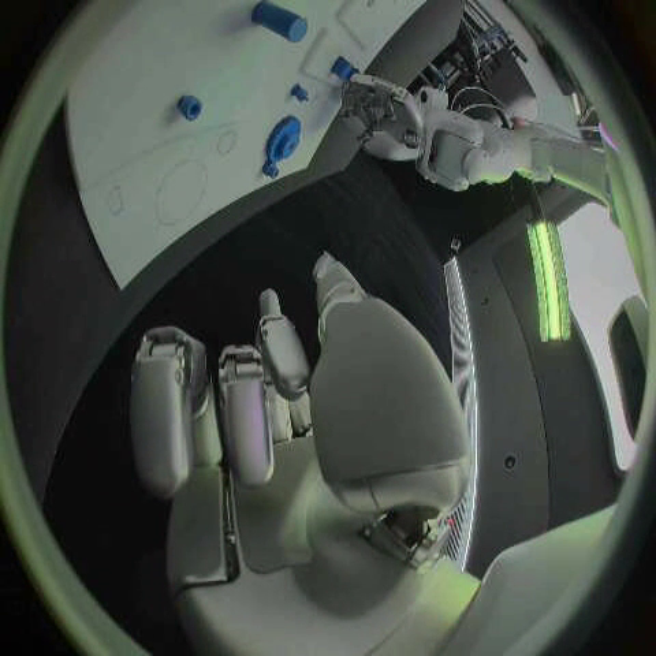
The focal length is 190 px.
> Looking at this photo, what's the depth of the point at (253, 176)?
22.7cm.
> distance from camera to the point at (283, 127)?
18.0cm.
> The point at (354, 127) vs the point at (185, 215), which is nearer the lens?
The point at (185, 215).
